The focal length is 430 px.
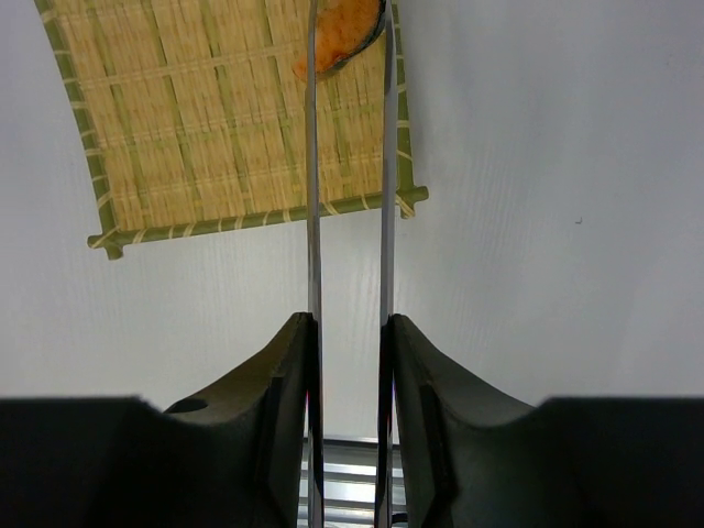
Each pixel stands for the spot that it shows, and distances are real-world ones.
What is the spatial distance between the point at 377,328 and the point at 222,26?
0.222 m

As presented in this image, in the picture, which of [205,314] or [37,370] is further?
[37,370]

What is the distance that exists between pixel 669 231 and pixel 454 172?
0.152 meters

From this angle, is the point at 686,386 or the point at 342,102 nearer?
the point at 342,102

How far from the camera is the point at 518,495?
3.7 cm

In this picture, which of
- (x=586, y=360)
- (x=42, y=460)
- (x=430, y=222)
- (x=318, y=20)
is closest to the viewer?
(x=42, y=460)

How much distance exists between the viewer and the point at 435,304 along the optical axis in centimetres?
31.1

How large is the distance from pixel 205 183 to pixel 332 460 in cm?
24.2

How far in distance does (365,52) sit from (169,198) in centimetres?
15.7

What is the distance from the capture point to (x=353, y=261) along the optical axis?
0.303 m

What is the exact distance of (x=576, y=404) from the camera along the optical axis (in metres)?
0.034

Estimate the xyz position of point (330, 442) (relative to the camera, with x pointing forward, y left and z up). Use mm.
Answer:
(354, 21, -143)

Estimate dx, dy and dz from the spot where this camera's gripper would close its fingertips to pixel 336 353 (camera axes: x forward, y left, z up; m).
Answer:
(0.177, 0.014, -0.045)

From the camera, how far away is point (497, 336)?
1.037 feet

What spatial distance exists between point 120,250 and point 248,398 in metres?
0.251

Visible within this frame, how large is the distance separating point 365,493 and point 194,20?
0.375 metres

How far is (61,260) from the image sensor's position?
31.4 centimetres

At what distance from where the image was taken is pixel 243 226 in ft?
0.951

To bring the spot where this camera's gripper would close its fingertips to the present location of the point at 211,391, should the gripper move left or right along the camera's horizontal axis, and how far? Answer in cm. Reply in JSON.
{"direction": "left", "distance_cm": 2.6}

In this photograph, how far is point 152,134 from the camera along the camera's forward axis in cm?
27.8

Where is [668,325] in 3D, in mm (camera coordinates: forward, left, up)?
(308, -225, -41)

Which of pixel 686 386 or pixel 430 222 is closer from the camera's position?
pixel 430 222

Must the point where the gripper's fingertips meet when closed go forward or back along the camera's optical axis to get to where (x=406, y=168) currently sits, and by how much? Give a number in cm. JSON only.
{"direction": "forward", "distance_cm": 11.3}

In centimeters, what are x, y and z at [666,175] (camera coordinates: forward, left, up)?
(27.6, -20.1, 6.1)

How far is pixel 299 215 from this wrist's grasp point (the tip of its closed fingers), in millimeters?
151

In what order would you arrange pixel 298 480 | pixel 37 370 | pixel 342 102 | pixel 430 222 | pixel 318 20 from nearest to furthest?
pixel 298 480 < pixel 318 20 < pixel 342 102 < pixel 430 222 < pixel 37 370

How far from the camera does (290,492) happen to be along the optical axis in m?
0.080
